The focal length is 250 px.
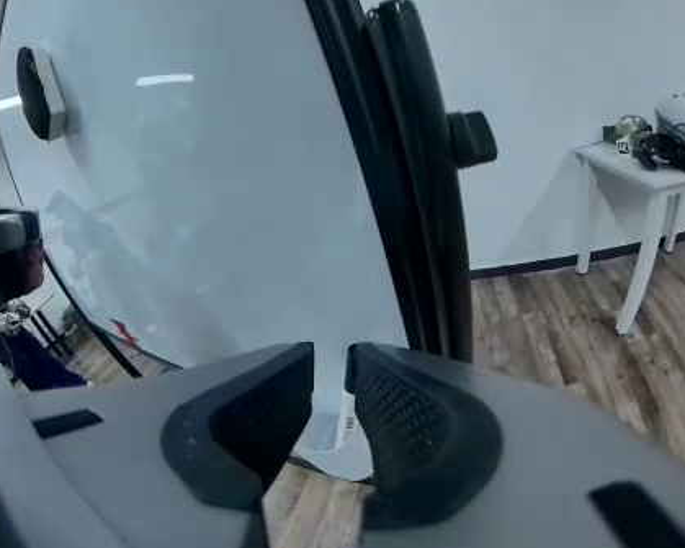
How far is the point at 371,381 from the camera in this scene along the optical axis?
9.9cm

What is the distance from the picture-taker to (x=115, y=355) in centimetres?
79.8

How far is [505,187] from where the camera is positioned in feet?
3.872

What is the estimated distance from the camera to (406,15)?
2.15 inches

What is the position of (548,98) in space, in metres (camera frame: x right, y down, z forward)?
(1.070, -0.820, 0.836)

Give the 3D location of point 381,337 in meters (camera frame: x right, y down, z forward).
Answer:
(0.028, 0.047, 0.180)

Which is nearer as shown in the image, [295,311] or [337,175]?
[337,175]

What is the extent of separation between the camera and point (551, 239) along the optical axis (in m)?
1.279

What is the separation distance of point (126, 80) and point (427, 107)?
0.210m

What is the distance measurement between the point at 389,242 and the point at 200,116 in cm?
13.5

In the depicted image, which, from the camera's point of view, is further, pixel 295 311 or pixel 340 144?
pixel 295 311

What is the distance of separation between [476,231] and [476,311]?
0.473m

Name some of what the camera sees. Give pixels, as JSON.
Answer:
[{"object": "white worktop", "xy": [644, 175]}]

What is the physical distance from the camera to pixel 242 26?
79mm

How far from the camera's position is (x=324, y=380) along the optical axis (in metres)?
0.243

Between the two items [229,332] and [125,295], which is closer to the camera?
[229,332]

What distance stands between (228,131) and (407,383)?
15.0 centimetres

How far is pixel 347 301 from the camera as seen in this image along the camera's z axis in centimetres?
16.8
